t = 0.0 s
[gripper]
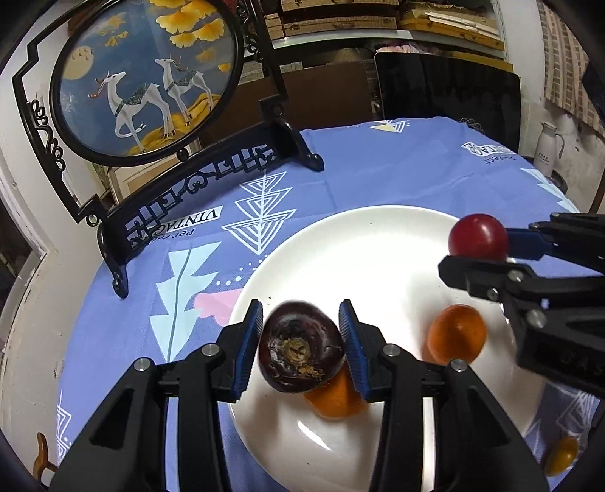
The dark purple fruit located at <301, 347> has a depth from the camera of 9.9 cm.
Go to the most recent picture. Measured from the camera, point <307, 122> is 96.6 cm away.
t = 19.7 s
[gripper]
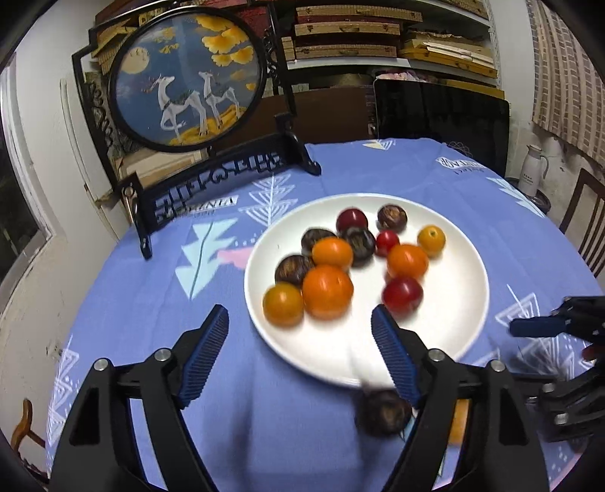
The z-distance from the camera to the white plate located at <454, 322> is 17.7 cm.
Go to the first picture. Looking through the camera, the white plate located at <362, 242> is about 22.3 cm away.
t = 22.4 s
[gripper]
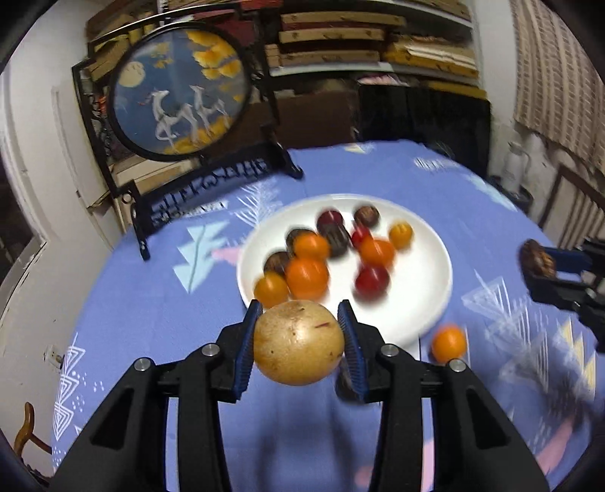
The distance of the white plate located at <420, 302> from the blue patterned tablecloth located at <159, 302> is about 34.0 cm.
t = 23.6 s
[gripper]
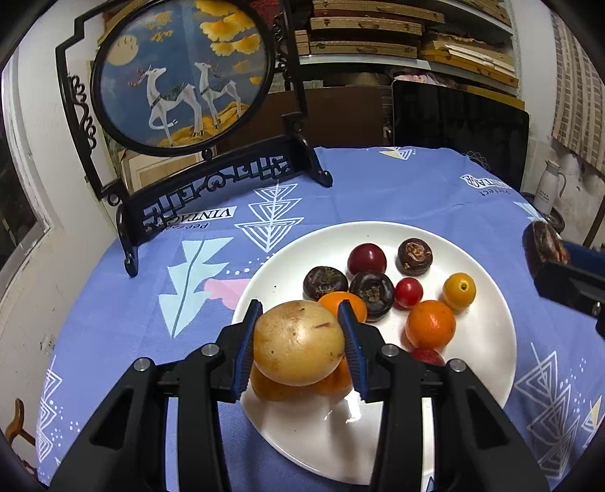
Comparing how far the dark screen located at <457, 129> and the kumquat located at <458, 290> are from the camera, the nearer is the kumquat.
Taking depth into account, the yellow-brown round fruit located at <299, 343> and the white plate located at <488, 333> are 19.6 cm apart.
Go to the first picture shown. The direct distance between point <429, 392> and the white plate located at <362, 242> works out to 17.2 cm.
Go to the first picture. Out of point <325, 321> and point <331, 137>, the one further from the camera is point <331, 137>.
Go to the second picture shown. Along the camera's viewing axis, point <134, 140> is 30.1 cm out.
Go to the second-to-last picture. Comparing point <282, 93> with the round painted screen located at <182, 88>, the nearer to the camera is the round painted screen located at <182, 88>.
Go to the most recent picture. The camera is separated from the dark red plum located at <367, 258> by 21.3 cm.
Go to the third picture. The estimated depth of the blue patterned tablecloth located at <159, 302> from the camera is 28.6 cm.
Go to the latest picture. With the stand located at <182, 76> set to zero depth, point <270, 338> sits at -15.9 cm.
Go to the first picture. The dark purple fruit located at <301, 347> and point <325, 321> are 1.7 cm apart.
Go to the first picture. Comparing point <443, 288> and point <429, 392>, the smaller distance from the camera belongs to point <429, 392>.
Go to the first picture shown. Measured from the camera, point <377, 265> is 20.8 cm away.
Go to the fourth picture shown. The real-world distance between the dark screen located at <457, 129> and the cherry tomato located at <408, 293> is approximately 115.3 cm.
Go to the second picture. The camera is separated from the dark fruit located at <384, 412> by 12.5 cm.
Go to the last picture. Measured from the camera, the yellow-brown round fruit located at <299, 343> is 8.7 cm away.
